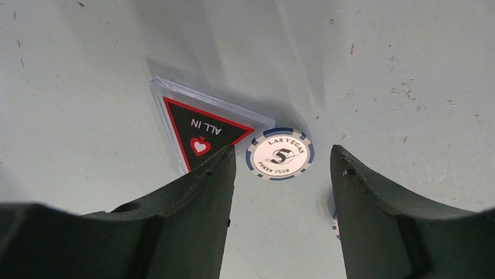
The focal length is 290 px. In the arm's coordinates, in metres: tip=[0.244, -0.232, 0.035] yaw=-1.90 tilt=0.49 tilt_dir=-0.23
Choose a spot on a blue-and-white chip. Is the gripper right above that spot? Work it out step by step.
Blue-and-white chip: pixel (281, 150)
Where the gripper would land: (283, 140)
Error right in the picture ~ -0.002 m
Error up in the picture ~ -0.008 m
Picture right, in the arm's axes = (cos(yaw), sin(yaw)) = (cos(-1.90), sin(-1.90)) = (-0.323, -0.946)
Picture up, in the arm's axes = (-sin(yaw), cos(yaw)) = (0.946, -0.323)
Move = error right * picture right + error up * picture up = -0.002 * (-0.323, -0.946) + (-0.008) * (0.946, -0.323) = (-0.007, 0.004) m
Goal = tip + move = (0.244, -0.232) + (-0.007, 0.004) = (0.237, -0.228) m
Distance to move = sqrt((-0.007)**2 + 0.004**2) = 0.008 m
Lined up (within 0.02 m)? 0.008 < 0.02, so yes
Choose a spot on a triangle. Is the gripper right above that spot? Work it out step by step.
Triangle: pixel (205, 131)
Where the gripper would land: (283, 140)
Error right in the picture ~ -0.045 m
Error up in the picture ~ 0.004 m
Picture right, in the arm's axes = (cos(yaw), sin(yaw)) = (cos(-1.90), sin(-1.90)) = (-0.323, -0.946)
Picture up, in the arm's axes = (-sin(yaw), cos(yaw)) = (0.946, -0.323)
Move = error right * picture right + error up * picture up = -0.045 * (-0.323, -0.946) + 0.004 * (0.946, -0.323) = (0.018, 0.041) m
Goal = tip + move = (0.244, -0.232) + (0.018, 0.041) = (0.262, -0.191) m
Distance to move = sqrt(0.018**2 + 0.041**2) = 0.045 m
Lined up (within 0.02 m)? 0.045 >= 0.02, so no
